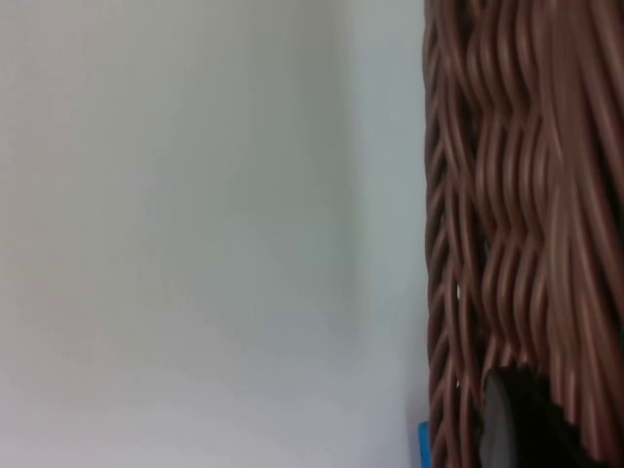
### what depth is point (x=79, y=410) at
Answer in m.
0.294 m or so.

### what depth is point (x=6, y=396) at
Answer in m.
0.278 m or so.

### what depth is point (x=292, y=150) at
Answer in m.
0.350 m or so.

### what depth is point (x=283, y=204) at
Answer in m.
0.348 m or so.

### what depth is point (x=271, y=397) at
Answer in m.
0.349 m or so.

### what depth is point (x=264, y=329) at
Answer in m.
0.345 m or so.

